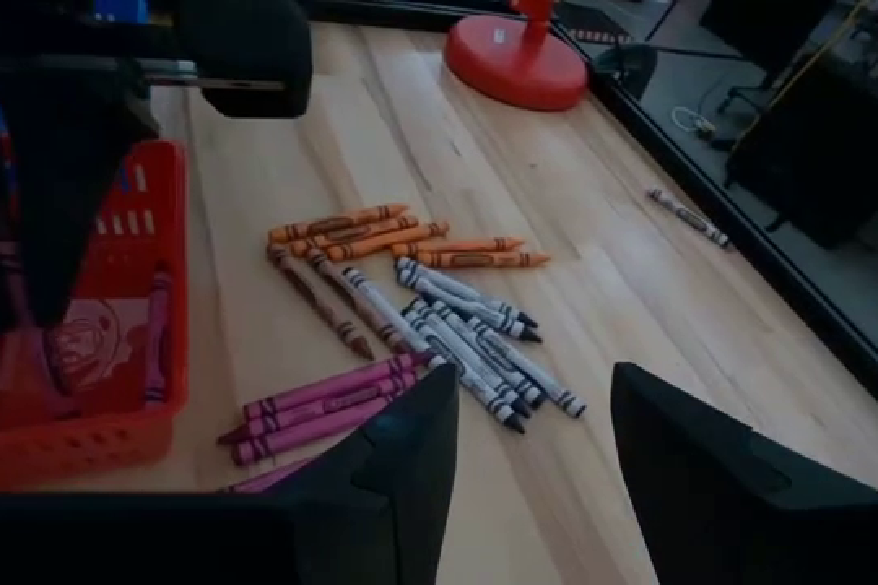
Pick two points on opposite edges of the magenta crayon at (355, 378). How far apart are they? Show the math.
Actual size ~ 9.0 cm
Edge pixels: (245, 414), (429, 355)
Apparent size = sqrt((429 - 245)**2 + (414 - 355)**2) = 193 px
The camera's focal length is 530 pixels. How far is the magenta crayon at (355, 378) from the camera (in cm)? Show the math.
Depth = focal length * actual size / apparent size = 530 * 9.0 / 193 = 24.7 cm
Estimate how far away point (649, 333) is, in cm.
33.9
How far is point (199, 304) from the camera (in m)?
0.262
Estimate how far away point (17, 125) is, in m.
0.151
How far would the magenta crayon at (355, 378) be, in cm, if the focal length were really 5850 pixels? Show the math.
Depth = focal length * actual size / apparent size = 5850 * 9.0 / 193 = 272.8 cm
